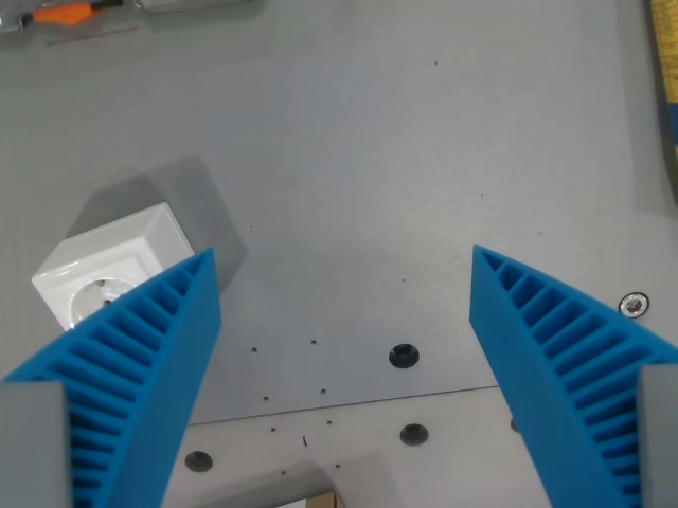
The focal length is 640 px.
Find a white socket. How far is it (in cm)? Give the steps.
Pixel: (111, 259)
Edges: (43, 298), (176, 219)
Size in the image = √((176 − 43)² + (298 − 219)²) = 155 px
True size ≈ 7.5 cm
Depth = focal length × true size ÷ size in the image = 640 × 7.5 ÷ 155 = 31.0 cm
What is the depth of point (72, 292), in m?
0.309
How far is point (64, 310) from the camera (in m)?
0.314
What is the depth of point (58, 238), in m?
0.350
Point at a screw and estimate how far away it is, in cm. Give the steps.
Pixel: (632, 305)
Edges: (622, 298), (647, 311)
Size in the image = √((647 − 622)² + (311 − 298)²) = 28 px
True size ≈ 1.7 cm
Depth = focal length × true size ÷ size in the image = 640 × 1.7 ÷ 28 = 38.9 cm
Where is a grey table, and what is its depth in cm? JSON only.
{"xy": [349, 159], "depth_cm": 33.3}
